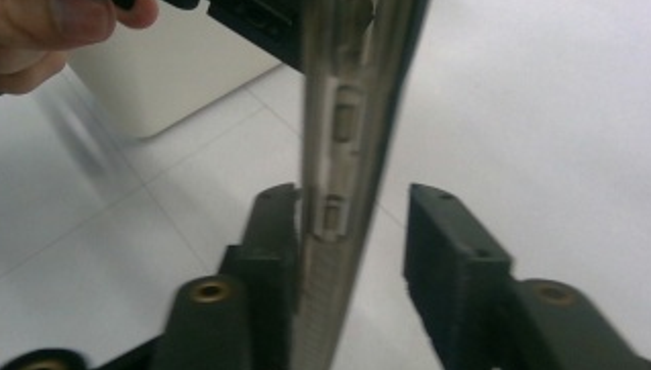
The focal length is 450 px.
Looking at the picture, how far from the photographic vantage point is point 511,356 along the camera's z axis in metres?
0.069

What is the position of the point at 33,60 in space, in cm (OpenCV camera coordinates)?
(-10.1, -4.3, 15.1)

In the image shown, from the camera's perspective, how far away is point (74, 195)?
27.0 cm

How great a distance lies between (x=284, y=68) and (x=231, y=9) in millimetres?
200

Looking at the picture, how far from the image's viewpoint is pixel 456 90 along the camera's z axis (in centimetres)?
28.9

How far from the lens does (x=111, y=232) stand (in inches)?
9.90

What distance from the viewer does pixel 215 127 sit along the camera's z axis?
291 mm

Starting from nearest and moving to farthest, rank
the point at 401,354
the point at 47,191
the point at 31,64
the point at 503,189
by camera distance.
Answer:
the point at 31,64, the point at 401,354, the point at 503,189, the point at 47,191

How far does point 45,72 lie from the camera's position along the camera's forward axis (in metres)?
0.164

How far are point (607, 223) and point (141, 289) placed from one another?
0.240 metres

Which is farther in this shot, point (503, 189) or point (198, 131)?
point (198, 131)

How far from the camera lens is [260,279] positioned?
0.077 metres

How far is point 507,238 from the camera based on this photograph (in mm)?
225

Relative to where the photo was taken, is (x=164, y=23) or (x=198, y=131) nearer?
(x=164, y=23)

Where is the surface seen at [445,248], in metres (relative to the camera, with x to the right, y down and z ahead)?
(0.022, 0.012, 0.082)

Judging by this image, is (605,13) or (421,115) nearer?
(421,115)

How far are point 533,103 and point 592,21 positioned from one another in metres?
0.093

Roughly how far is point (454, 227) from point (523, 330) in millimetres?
24

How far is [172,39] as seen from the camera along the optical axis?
0.244 metres

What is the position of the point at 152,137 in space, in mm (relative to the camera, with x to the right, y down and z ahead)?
(-115, -31, 291)

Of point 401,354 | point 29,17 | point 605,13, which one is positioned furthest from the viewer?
point 605,13

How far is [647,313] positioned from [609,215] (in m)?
0.051

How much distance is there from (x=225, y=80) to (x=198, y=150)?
5.0 centimetres
